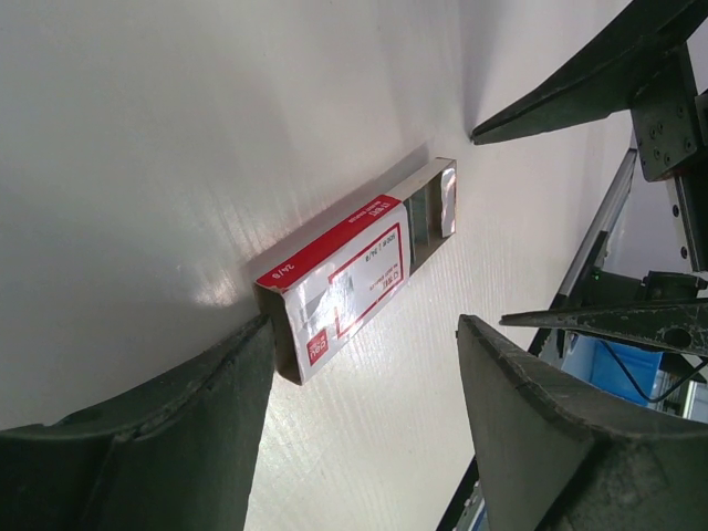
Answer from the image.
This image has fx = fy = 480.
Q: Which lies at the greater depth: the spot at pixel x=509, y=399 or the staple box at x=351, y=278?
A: The staple box at x=351, y=278.
